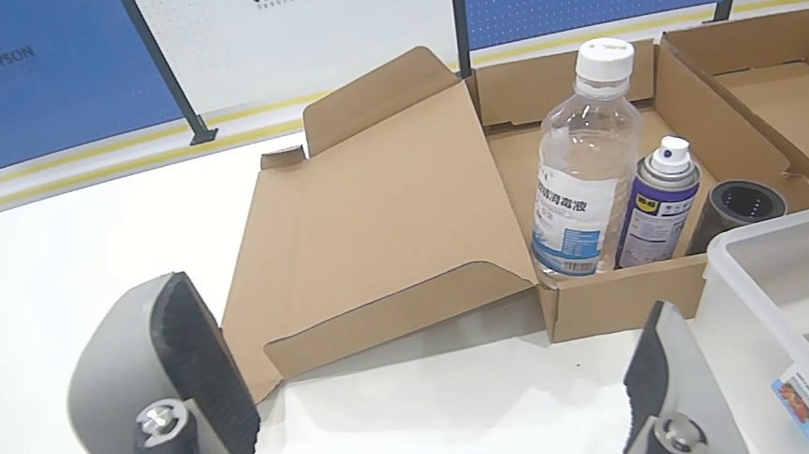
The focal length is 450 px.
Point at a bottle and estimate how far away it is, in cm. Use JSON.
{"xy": [589, 135], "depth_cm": 26.8}
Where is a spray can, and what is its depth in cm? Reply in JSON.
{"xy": [668, 176], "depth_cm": 29.4}
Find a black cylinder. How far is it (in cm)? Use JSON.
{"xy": [738, 203], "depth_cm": 32.0}
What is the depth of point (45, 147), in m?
2.369
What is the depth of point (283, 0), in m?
2.072
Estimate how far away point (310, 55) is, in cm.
227.2
